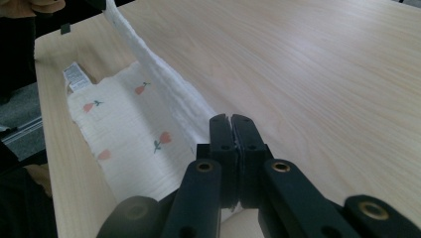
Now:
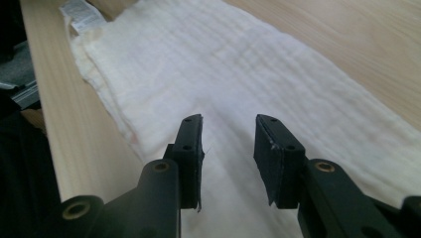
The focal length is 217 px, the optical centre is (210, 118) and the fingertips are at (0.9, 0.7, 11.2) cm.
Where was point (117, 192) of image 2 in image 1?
out of view
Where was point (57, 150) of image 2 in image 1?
[57, 202]
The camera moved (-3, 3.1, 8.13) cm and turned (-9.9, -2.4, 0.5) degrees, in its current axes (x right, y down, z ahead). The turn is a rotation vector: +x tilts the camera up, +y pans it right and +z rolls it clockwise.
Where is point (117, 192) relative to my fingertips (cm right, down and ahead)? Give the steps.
In image 1: out of view, so can't triangulate
Depth ≈ 13.2 cm
Right of the camera = (x - centre x) · depth / focal length = (117 - 210) · 13.2 / 217 = -5.7 cm
Down from the camera = (y - centre y) · depth / focal length = (192 - 118) · 13.2 / 217 = 4.5 cm
From the fingertips = (right, down, depth) - fingertips = (-5.7, 4.5, 13.2) - (0.9, 0.7, 11.2) = (-6.6, 3.8, 2.0) cm
Would the fingertips close on that exact spot? no
